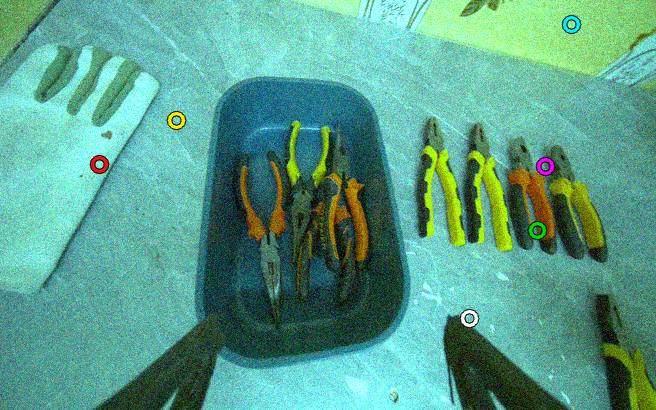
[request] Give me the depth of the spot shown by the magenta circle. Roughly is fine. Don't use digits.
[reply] Fourteen inches.
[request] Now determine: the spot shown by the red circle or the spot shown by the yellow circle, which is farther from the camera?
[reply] The spot shown by the yellow circle.
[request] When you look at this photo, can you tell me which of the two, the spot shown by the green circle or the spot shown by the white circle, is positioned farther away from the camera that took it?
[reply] The spot shown by the green circle.
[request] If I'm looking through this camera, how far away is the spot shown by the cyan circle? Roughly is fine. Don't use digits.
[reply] Seventeen inches.
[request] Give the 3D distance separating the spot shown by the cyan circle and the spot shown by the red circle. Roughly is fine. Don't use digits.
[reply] Thirty inches.
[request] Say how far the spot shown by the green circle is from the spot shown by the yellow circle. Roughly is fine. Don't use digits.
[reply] Nineteen inches.
